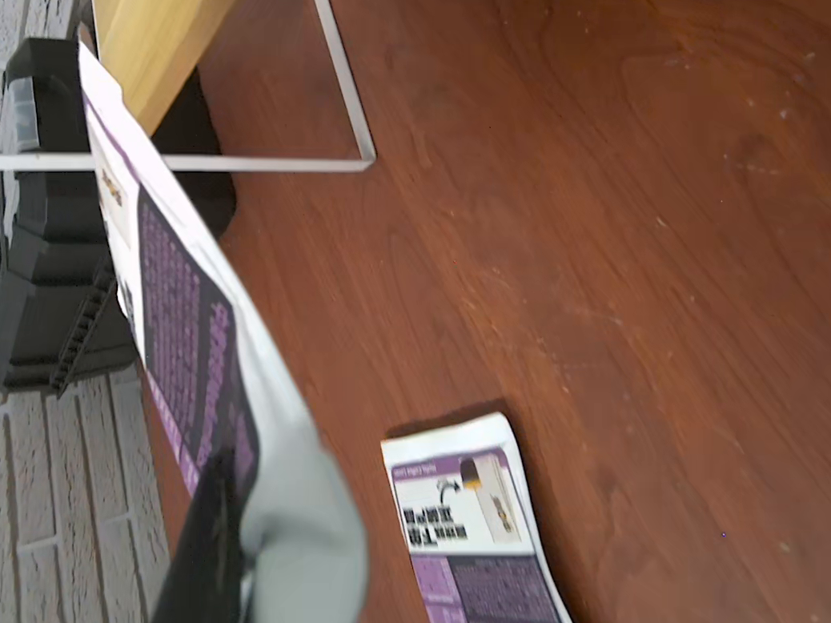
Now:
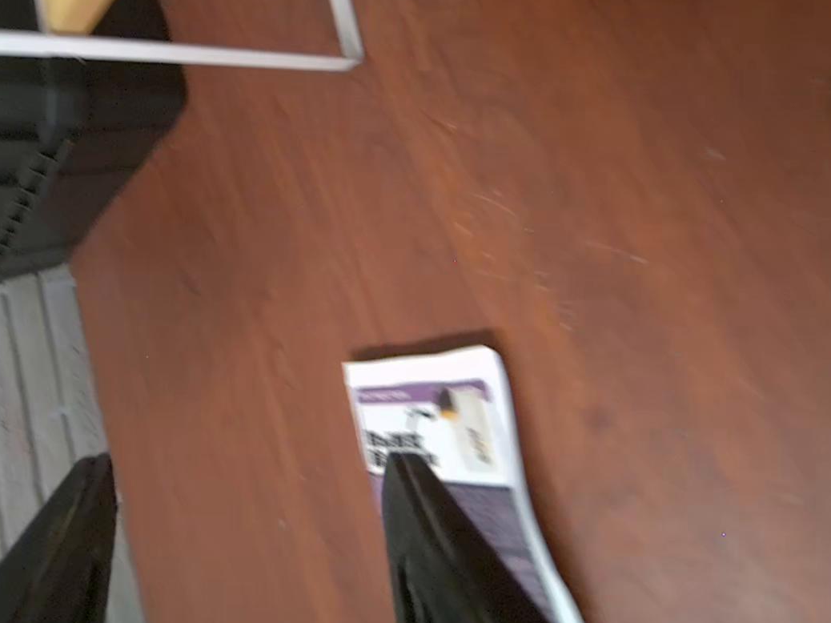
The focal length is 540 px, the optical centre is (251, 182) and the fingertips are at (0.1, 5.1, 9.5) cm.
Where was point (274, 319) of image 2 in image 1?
[317, 404]
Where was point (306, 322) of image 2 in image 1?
[345, 404]
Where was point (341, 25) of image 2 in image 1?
[358, 133]
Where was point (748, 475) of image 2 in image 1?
[742, 525]
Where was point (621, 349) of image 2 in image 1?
[615, 408]
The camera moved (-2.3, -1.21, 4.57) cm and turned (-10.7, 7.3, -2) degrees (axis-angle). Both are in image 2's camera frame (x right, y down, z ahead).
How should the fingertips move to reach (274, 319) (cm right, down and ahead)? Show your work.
Same point in image 1: (317, 404)
Lens distortion: small
Without the rotation = (317, 404) rotated by (10.7, -7.3, 2) degrees = (240, 293)
Parallax in x = 240 - 274 = -34 px
Pixels from centre = 240 - 251 = -11 px
Depth = (focal length · move right - pixels from centre · move ahead) / parallax = (540 · (-2.3) - (-11) · 4.57) / (-34) = (-1242 - (-50.27)) / (-34) = -1191.73 / (-34) = 35.1 cm
Right of the camera ≈ 1.5 cm
Down from the camera ≈ 8.3 cm
From the fingertips = (right, down, depth) - fingertips = (1.5, 8.3, 35.1) - (0.1, 5.1, 9.5) = (1.4, 3.2, 25.6) cm
Between the fingers? no
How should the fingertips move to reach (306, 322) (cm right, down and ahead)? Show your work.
Same point in image 1: (345, 404)
Lens distortion: small
Without the rotation = (345, 404) rotated by (10.7, -7.3, 2) degrees = (266, 293)
Parallax in x = 266 - 306 = -40 px
Pixels from centre = 266 - 251 = 15 px
Depth = (focal length · move right - pixels from centre · move ahead) / parallax = (540 · (-2.3) - 15 · 4.57) / (-40) = (-1242 - 68.55) / (-40) = -1310.55 / (-40) = 32.8 cm
Right of the camera ≈ 3.3 cm
Down from the camera ≈ 7.9 cm
From the fingertips = (right, down, depth) - fingertips = (3.3, 7.9, 32.8) - (0.1, 5.1, 9.5) = (3.2, 2.8, 23.3) cm
Between the fingers? no
